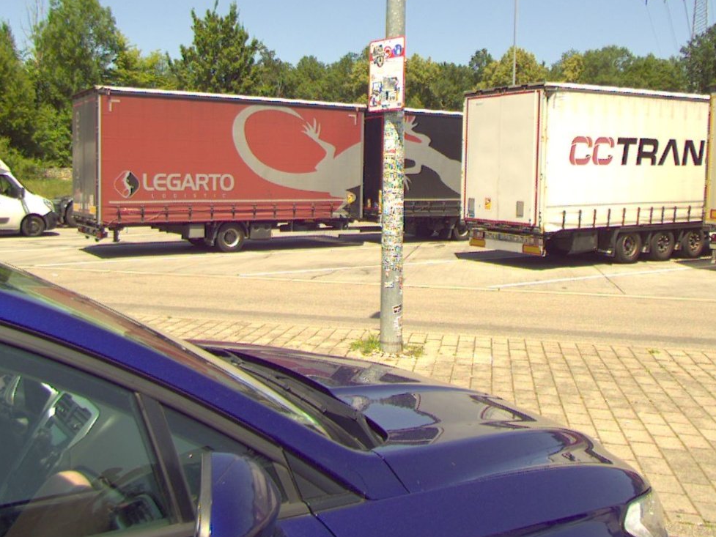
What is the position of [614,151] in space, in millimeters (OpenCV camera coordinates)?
(6008, -2688, 17459)

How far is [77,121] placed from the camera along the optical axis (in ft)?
58.5

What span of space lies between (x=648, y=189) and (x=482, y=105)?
4.73 metres

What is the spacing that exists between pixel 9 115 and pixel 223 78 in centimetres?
1284

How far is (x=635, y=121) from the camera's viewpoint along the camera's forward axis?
17.9 meters

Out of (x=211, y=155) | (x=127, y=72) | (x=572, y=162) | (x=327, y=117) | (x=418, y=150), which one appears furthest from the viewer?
(x=127, y=72)

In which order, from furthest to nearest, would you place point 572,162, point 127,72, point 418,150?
point 127,72 > point 418,150 > point 572,162

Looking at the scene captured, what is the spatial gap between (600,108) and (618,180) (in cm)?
176

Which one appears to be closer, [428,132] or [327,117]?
[327,117]

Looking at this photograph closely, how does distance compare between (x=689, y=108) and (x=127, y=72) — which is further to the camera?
(x=127, y=72)

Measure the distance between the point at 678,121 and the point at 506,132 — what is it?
5177 mm

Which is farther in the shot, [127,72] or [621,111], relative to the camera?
[127,72]

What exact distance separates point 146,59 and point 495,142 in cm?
3061

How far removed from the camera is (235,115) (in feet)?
61.1

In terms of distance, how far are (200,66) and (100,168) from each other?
27.4 metres

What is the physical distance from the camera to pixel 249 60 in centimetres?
4599

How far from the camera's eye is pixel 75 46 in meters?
38.1

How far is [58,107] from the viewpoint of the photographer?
1536 inches

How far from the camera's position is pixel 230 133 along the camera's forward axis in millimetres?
18597

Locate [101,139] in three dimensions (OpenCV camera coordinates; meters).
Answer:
(-6.16, -2.95, 16.69)

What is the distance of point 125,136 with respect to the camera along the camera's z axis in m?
17.0

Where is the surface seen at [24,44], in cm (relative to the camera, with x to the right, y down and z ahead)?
(-2095, -1349, 4286)

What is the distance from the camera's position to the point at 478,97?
17.4 meters
